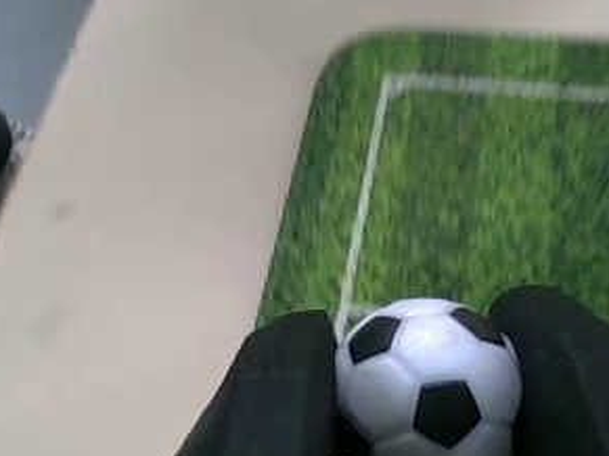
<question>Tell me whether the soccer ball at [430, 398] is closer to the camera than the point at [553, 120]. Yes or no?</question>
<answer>Yes</answer>
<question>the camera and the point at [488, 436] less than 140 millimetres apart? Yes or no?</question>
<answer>Yes</answer>
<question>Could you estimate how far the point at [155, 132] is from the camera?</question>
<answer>Somewhere near 153 millimetres.</answer>
